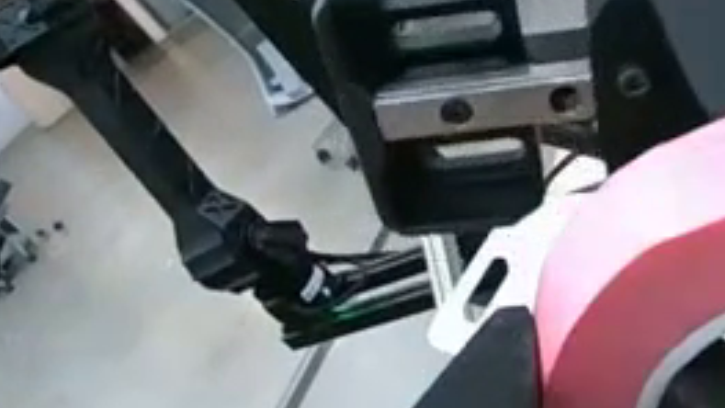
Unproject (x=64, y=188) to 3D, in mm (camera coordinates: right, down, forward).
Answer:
(-1707, -93, 5488)

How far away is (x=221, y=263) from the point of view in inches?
33.38

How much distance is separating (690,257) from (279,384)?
2874 mm

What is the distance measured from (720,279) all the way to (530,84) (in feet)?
0.271

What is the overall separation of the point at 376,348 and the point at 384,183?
99.91 inches

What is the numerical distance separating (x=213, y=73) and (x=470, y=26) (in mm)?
5271

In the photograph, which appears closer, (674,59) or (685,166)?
(685,166)

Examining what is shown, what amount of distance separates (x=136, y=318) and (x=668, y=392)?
167.94 inches

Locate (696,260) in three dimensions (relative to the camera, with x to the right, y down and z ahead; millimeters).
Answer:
(31, 5, 79)

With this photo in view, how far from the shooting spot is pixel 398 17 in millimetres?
156

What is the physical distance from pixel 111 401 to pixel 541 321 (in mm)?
3806

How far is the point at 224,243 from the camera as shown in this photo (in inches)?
33.29

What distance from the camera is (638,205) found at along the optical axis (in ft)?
0.292

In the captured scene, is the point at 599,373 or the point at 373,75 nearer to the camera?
the point at 599,373

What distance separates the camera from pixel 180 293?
408.6 centimetres

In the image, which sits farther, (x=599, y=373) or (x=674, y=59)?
(x=674, y=59)

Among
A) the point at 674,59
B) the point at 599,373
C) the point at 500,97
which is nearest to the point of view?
the point at 599,373

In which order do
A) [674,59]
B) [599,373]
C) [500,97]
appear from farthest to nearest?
1. [500,97]
2. [674,59]
3. [599,373]

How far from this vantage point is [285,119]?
4.371 meters

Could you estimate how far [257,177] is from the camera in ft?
13.325

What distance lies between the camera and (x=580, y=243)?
0.094 meters

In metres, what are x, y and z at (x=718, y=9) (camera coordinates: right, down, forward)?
(0.052, -0.029, 0.125)

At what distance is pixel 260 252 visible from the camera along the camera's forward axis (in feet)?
2.829
